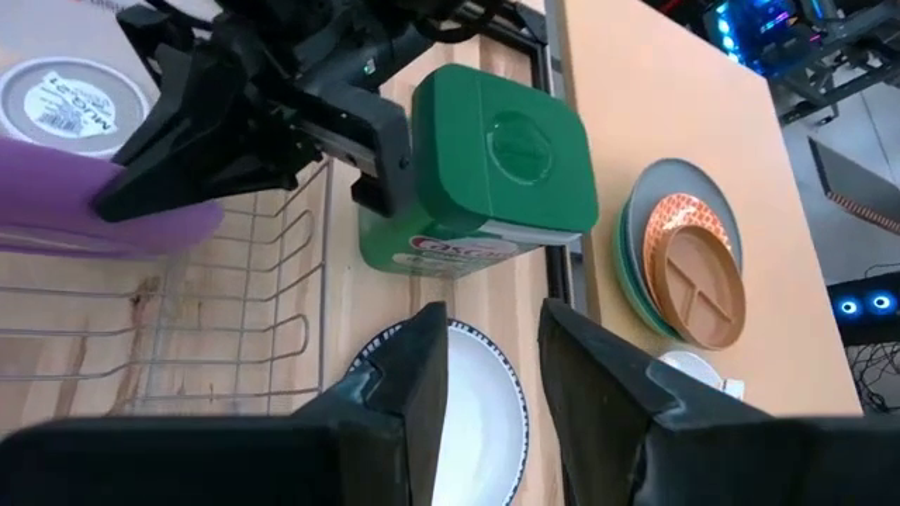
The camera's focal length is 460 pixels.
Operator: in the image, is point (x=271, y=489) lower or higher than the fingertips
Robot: lower
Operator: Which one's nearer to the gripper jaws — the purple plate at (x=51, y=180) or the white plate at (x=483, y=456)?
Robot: the purple plate
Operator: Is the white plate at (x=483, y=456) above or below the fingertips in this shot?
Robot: below
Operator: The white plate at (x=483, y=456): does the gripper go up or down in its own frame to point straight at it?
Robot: down
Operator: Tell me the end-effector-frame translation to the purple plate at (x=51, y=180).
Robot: left 16.7 cm; up 2.0 cm; forward 8.1 cm
